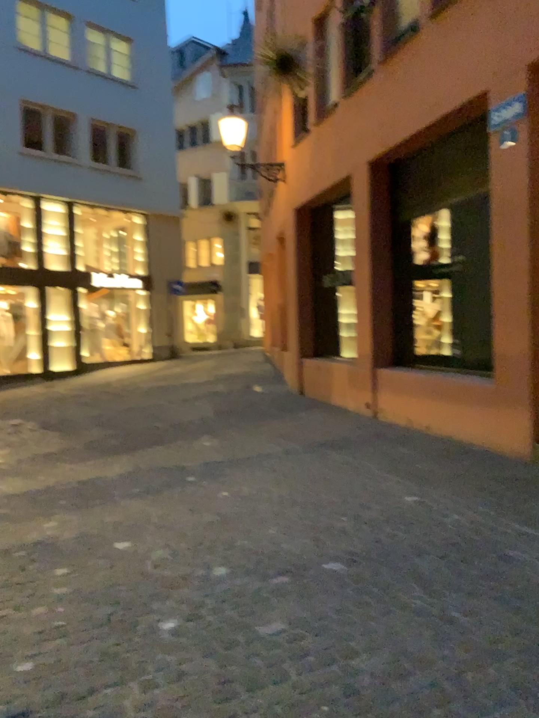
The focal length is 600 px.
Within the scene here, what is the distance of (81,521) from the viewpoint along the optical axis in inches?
173

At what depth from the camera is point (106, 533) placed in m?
4.09

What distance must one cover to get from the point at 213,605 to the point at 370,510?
153 centimetres

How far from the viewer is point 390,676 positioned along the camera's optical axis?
85.9 inches

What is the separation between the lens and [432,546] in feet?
11.0

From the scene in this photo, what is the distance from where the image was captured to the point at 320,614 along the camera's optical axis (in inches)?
106

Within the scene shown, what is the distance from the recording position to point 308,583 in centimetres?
300

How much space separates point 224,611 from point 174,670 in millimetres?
469

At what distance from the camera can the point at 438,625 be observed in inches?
98.8

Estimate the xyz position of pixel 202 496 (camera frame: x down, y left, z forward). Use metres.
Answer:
(1.14, 0.52, 4.73)

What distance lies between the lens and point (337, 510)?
410cm

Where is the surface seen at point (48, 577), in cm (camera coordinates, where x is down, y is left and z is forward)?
(127, 123, 336)

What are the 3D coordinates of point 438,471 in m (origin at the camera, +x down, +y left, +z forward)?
(0.98, -1.38, 4.90)

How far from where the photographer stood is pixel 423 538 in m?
3.47

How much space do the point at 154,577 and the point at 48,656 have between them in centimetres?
79
